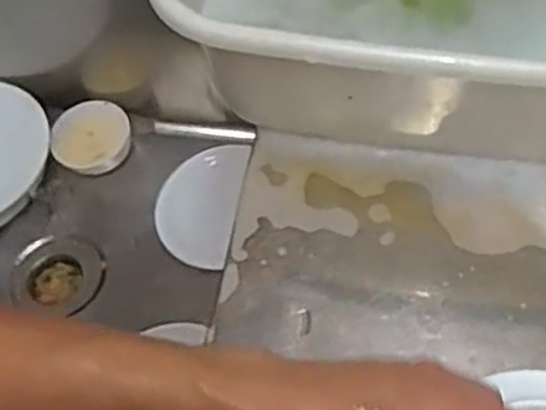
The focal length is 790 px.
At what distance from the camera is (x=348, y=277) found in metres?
0.671

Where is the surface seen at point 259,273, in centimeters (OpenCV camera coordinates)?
(-0.9, 5.6, 68.1)

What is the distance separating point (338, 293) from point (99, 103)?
0.622 m

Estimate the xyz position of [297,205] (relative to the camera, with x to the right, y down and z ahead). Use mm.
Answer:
(23, 0, 711)

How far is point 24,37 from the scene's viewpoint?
1.145m

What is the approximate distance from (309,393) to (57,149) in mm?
815

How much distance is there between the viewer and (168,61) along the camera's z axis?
1.139 m

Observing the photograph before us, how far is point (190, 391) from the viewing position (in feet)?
1.346

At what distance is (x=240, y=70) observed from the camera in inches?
24.15

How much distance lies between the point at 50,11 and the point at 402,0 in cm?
59.3

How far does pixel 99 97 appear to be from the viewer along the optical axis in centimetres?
118.4

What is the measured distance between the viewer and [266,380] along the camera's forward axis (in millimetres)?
424

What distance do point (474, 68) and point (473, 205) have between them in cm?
18.1

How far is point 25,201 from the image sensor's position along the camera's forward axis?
1125 mm

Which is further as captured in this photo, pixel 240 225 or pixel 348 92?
pixel 240 225

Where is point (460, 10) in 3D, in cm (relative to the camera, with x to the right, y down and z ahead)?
(16.6, -17.2, 67.5)

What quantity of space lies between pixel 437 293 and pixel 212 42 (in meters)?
0.272

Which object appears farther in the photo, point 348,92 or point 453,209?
point 453,209

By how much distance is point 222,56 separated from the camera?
0.598m

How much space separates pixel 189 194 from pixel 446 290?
544mm
